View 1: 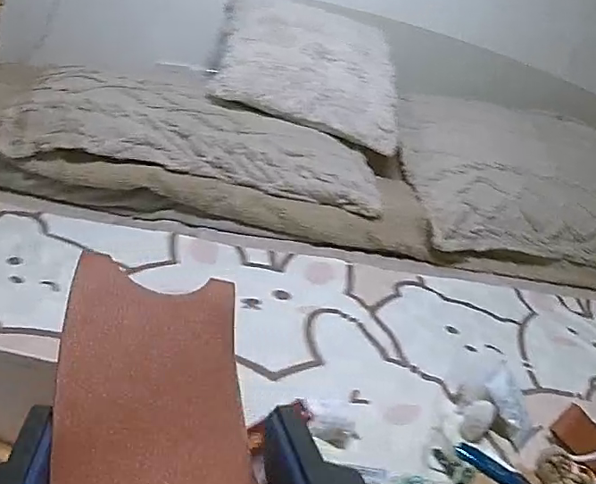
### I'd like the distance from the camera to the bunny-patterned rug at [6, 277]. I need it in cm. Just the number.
60.3

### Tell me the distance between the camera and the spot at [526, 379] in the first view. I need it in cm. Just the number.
69.6

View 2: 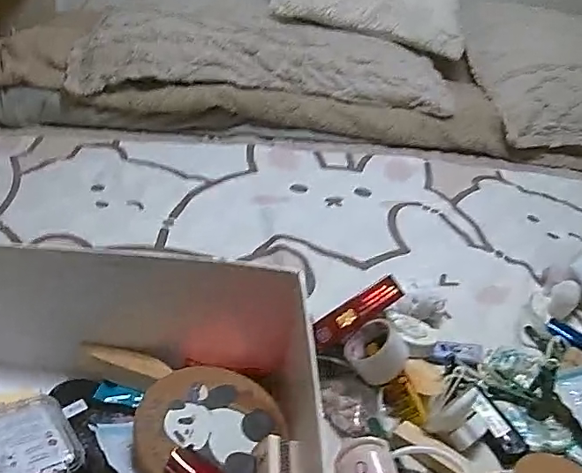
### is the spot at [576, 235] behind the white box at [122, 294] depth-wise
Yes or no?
Yes.

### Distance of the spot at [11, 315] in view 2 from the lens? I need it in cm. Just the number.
37.8

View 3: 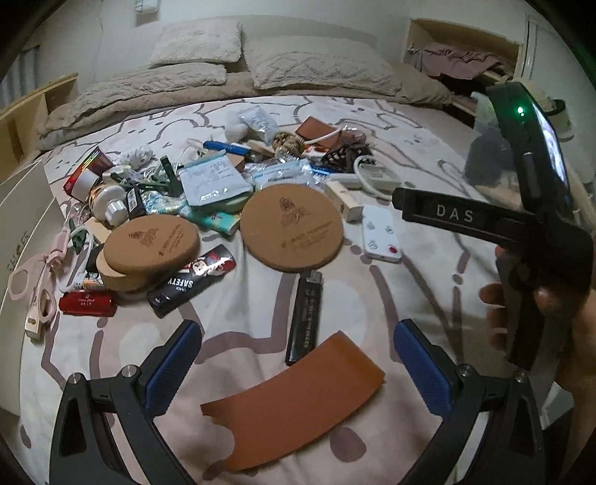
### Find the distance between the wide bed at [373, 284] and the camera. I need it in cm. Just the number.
19.0

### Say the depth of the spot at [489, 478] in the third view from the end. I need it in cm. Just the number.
46.2

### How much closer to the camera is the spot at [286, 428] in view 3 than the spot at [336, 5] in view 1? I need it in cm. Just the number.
113.2

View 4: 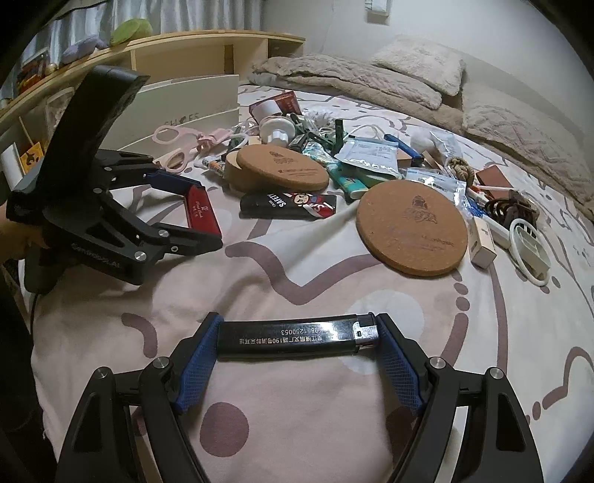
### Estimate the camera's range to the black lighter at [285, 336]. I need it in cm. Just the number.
10.3

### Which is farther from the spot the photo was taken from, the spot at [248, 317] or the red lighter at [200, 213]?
red lighter at [200, 213]

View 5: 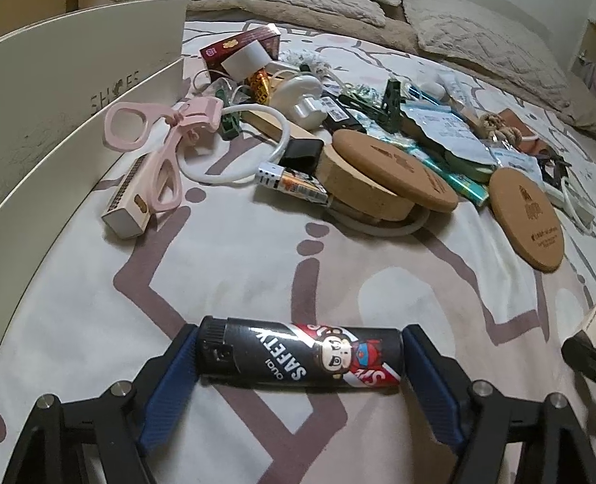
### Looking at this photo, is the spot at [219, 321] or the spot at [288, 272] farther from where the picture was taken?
spot at [288, 272]

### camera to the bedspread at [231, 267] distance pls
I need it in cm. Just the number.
13.8

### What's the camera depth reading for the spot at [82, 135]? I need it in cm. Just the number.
13.3

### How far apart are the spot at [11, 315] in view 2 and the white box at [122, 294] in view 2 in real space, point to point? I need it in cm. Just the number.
9.6

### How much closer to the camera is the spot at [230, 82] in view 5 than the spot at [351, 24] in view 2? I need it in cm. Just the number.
74.5

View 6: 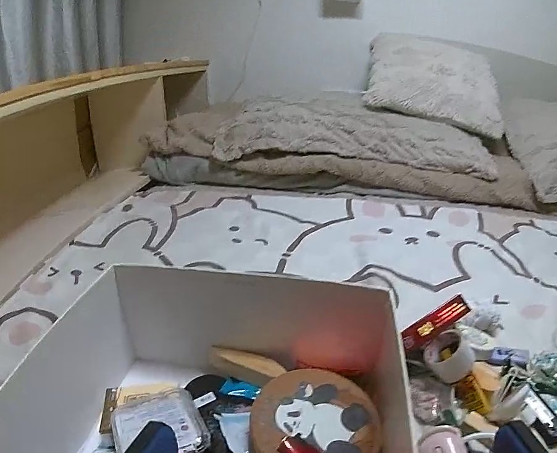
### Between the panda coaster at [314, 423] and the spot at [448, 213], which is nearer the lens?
panda coaster at [314, 423]

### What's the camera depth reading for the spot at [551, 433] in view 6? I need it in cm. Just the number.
24.2

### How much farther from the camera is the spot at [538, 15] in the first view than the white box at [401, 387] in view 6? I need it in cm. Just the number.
110.1

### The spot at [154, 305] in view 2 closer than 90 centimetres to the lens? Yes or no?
Yes.

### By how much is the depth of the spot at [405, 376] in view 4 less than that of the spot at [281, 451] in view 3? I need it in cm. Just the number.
2.0

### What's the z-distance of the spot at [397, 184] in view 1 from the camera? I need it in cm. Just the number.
110.2

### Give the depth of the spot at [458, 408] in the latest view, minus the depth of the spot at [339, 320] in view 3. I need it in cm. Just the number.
12.9

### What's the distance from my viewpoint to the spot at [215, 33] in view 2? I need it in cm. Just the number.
89.6

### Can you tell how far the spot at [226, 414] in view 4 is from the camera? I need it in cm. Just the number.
7.8

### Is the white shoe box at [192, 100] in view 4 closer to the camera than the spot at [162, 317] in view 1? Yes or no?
No.

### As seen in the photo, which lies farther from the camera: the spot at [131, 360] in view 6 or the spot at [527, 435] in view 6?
spot at [131, 360] in view 6

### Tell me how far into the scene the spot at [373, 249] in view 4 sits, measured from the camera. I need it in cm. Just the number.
15.6

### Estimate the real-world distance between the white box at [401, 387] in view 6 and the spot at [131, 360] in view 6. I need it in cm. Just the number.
29.0

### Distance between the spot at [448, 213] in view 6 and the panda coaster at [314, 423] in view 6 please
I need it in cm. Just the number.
60.7

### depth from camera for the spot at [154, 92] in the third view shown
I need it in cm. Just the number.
52.9

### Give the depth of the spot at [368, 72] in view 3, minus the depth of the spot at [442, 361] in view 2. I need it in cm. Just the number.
24.5

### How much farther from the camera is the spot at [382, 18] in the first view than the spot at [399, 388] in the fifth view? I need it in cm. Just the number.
115.7

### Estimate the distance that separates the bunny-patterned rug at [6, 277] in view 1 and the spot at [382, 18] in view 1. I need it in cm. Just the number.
105.3

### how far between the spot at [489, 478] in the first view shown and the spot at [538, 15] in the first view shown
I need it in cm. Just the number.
128.0

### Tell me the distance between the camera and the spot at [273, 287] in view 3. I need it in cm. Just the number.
18.0

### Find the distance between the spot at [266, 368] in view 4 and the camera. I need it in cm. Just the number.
9.7

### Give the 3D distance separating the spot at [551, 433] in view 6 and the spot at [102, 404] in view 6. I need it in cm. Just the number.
42.9

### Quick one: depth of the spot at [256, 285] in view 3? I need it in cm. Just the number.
18.0

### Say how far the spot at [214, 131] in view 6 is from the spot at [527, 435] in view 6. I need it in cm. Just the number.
92.2

